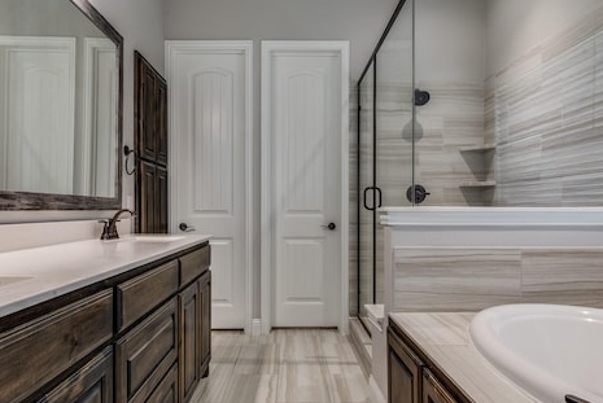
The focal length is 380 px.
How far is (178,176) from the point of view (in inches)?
122

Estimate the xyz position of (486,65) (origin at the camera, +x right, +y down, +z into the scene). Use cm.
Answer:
(145, -107, 303)

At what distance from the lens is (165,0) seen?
3119mm

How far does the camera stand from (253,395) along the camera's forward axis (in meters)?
2.07

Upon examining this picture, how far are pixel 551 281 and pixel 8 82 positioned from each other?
232 cm

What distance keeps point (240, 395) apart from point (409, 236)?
50.2 inches

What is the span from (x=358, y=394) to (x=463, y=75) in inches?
98.3

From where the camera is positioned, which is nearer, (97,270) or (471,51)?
(97,270)

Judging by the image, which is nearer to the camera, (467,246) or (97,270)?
(97,270)

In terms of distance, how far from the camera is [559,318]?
1467 millimetres

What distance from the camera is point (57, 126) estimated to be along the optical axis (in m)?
1.65

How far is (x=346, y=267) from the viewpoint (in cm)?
308

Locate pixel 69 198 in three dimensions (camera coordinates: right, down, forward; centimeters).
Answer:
(-106, -1, 173)

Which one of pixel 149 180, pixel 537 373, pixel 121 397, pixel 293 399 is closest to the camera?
pixel 537 373

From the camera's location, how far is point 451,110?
309 centimetres

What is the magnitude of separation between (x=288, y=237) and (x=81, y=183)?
5.46ft

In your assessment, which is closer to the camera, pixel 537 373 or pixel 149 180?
pixel 537 373

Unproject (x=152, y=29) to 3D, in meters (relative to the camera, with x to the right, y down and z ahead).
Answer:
(-1.11, -1.28, 2.85)

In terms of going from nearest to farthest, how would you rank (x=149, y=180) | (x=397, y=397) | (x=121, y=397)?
(x=121, y=397), (x=397, y=397), (x=149, y=180)

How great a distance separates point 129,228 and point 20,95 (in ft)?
3.57

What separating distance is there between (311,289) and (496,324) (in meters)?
1.91

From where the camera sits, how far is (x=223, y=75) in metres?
3.13

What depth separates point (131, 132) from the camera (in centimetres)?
246
